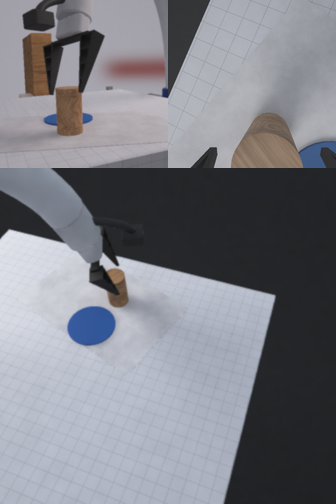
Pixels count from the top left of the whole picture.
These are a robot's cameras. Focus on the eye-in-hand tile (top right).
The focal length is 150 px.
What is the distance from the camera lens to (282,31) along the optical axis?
170mm

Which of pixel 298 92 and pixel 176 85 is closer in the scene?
pixel 298 92

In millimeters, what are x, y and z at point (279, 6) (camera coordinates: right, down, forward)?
(32, -90, 172)

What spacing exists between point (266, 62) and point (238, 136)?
9.2cm

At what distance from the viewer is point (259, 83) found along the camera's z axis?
17.2 centimetres

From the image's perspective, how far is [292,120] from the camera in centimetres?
16.6

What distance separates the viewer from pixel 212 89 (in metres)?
0.18

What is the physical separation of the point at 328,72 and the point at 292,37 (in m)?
0.06

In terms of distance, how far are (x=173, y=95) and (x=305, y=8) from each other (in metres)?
0.19

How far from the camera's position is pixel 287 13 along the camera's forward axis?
170 mm

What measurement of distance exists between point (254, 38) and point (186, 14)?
108.3cm

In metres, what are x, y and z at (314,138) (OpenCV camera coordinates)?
(0.069, 0.060, 0.162)

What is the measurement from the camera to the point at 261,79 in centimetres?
17.2

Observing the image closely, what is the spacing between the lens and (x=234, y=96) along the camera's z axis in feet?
0.58

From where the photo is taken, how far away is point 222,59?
0.592 ft

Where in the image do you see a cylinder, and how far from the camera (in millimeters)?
[266, 145], 92 millimeters
